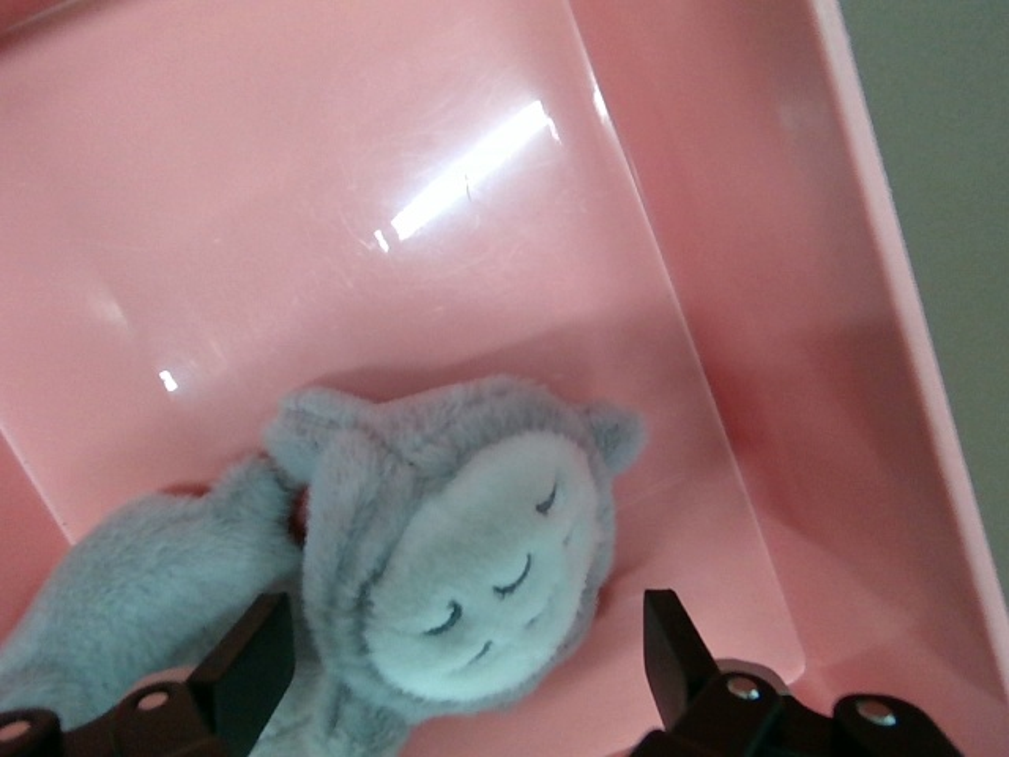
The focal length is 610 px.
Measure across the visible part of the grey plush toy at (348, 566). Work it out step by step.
Physical span ≈ 14.5 cm
Edges: (62, 566), (609, 566)
Apparent span = 609 − 62 = 547 px
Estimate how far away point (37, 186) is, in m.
0.180
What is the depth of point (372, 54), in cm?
17.6
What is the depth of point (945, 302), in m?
0.197
